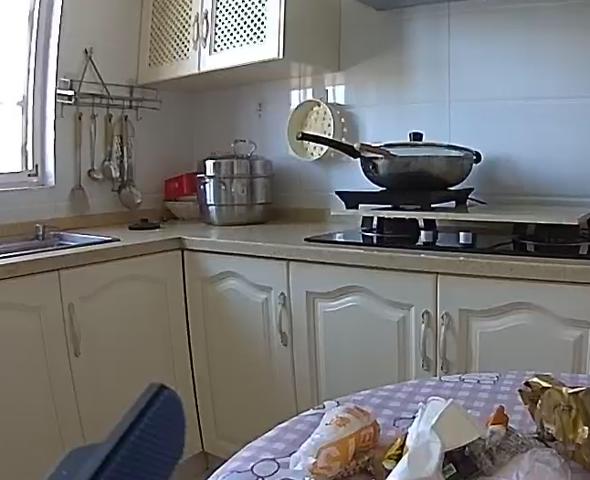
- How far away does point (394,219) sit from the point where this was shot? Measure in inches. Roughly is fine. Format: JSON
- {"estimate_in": 59}
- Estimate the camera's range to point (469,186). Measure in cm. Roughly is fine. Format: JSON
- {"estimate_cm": 168}
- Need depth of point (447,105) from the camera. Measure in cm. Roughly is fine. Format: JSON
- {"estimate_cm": 171}
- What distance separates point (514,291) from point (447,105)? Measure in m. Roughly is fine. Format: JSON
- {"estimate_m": 0.82}
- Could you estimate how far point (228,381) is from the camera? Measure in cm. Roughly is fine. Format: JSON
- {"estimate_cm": 163}
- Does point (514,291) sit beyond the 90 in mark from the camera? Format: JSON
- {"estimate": false}
